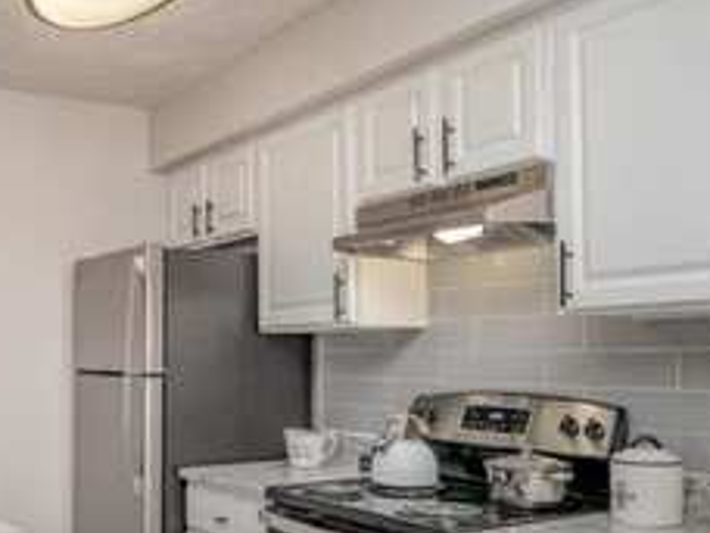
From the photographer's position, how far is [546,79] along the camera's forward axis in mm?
2386

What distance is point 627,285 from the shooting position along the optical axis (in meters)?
2.19

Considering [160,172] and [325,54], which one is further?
[160,172]

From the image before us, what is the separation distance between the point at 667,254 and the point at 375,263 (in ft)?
3.72

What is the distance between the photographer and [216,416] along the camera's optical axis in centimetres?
335

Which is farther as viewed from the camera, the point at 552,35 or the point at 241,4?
the point at 241,4

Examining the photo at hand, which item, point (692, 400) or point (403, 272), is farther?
point (403, 272)

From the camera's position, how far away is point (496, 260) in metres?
2.93

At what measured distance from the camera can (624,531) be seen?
217 centimetres

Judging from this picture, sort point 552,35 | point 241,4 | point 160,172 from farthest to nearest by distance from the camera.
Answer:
1. point 160,172
2. point 241,4
3. point 552,35

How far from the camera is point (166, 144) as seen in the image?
3942 millimetres

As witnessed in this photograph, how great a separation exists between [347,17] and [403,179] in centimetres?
56

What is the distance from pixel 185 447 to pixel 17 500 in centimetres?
87

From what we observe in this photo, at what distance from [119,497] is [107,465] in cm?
15

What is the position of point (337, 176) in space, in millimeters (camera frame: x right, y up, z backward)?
(-73, 286, -3073)

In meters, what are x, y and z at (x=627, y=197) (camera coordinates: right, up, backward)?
(0.59, 0.14, -2.19)

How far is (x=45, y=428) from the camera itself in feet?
12.0

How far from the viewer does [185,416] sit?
326 centimetres

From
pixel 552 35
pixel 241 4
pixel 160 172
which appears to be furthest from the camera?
pixel 160 172

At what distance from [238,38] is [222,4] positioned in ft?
1.00

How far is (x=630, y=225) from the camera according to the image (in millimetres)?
2184

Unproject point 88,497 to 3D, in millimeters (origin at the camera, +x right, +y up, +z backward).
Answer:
(-1061, -915, -3507)

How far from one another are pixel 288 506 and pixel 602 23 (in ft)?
4.78
